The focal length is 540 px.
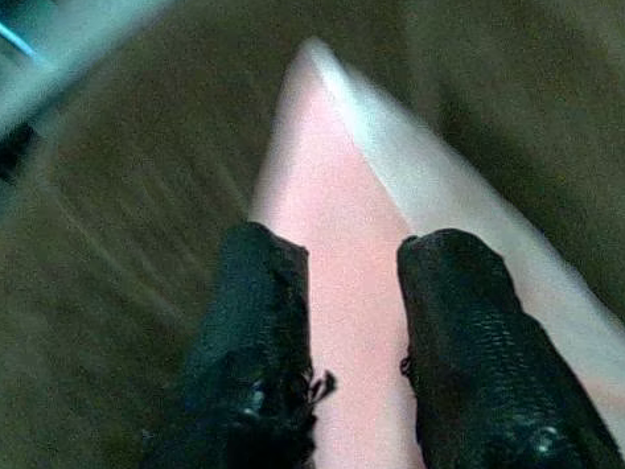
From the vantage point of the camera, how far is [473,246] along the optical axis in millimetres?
86

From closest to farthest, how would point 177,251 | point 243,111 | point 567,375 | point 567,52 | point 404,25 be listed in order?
point 567,375 → point 567,52 → point 404,25 → point 243,111 → point 177,251

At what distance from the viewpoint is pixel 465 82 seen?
0.28 metres

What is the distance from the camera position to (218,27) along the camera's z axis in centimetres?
42.4

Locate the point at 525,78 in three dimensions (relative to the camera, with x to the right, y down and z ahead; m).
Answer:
(0.101, -0.074, 0.252)

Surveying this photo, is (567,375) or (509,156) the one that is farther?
(509,156)

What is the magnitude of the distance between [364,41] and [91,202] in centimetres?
35.3

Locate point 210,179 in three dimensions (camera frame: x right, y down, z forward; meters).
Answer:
(-0.091, -0.050, 0.480)

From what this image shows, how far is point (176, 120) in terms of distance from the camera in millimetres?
473

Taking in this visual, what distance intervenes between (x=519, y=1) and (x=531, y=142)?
7.0 centimetres

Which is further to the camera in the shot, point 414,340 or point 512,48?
point 512,48

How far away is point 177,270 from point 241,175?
153mm

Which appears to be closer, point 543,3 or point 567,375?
point 567,375

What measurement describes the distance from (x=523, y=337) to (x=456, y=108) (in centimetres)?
24.6

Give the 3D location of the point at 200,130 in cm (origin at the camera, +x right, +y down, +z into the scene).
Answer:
(-9.8, -9.1, 46.3)

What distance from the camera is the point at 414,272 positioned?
84 millimetres

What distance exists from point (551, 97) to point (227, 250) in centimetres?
21.0

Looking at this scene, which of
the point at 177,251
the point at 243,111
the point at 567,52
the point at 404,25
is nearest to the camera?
the point at 567,52

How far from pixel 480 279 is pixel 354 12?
0.982 feet

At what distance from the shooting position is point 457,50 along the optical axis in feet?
0.93

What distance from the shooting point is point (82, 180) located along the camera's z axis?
55.1 centimetres

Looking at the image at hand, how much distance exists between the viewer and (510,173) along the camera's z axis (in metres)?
0.27

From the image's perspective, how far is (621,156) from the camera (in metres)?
0.22
